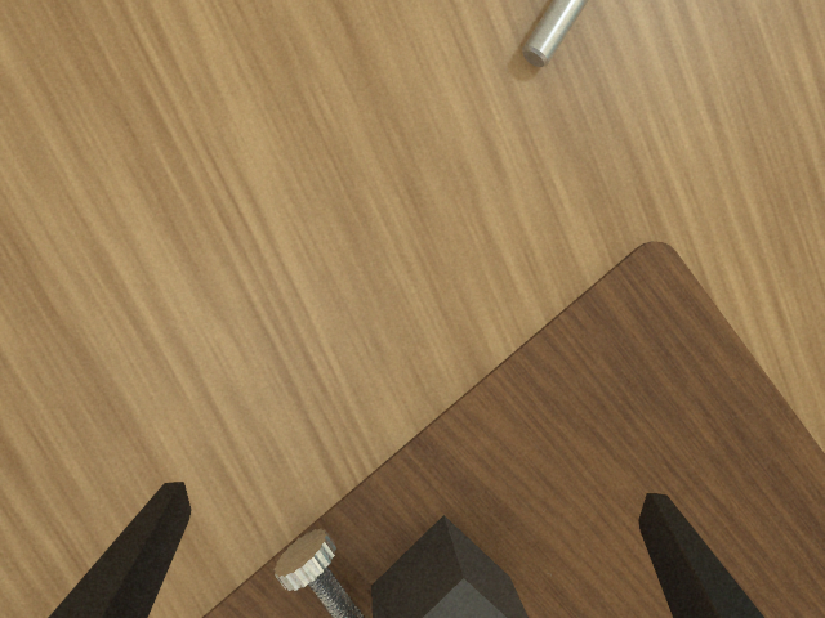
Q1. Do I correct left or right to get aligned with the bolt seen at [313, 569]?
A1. Pretty sure it's left.

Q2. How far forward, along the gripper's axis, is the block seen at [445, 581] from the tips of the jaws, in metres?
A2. Roughly 0.034 metres.

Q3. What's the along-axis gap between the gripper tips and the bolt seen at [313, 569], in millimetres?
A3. Looks like 41 millimetres.

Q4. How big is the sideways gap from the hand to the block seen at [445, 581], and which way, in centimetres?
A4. It comes to 1.1 centimetres to the right.

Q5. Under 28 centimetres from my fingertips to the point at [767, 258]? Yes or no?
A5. Yes

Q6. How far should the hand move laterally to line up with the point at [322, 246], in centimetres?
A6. 3.7 centimetres to the left to line up with the point at [322, 246].

